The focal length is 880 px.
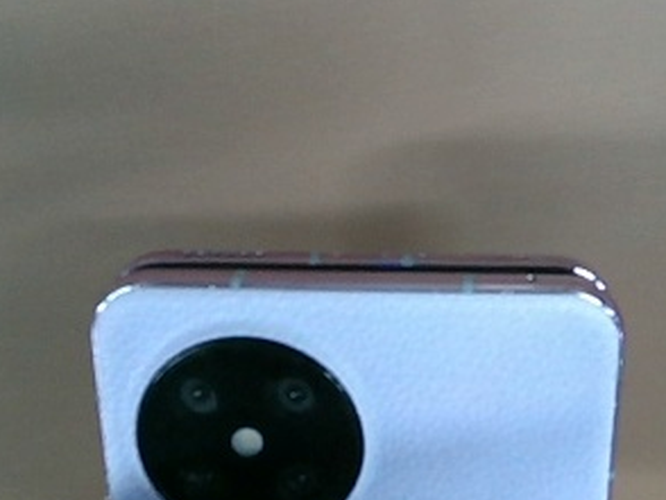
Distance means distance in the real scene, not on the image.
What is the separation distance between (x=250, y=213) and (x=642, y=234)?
0.09 meters

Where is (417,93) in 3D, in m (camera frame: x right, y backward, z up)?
(0.018, -0.178, 0.032)

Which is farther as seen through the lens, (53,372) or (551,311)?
(53,372)

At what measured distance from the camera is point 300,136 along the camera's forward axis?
0.18 meters

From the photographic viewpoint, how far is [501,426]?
12.0 centimetres

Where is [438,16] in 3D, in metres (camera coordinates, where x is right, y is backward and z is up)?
(0.021, -0.172, 0.046)

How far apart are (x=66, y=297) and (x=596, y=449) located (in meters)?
0.12

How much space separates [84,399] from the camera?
207 mm

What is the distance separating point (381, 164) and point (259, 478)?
80 millimetres

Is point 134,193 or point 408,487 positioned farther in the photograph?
point 134,193

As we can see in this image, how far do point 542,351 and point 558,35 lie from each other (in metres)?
0.08

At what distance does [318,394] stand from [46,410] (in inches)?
4.33

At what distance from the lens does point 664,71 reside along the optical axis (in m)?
0.17

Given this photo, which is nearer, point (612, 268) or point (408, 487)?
point (408, 487)

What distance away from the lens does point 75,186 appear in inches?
7.39

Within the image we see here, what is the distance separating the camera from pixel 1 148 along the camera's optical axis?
18.5 centimetres

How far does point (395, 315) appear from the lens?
0.382 feet

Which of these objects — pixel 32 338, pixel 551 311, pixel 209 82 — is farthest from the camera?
pixel 32 338

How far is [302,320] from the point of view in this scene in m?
0.12

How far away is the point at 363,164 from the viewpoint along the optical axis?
0.18 metres

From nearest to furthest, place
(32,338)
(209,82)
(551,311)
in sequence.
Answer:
(551,311) → (209,82) → (32,338)

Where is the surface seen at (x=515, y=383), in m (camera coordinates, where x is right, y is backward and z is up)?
(0.025, -0.118, -0.018)
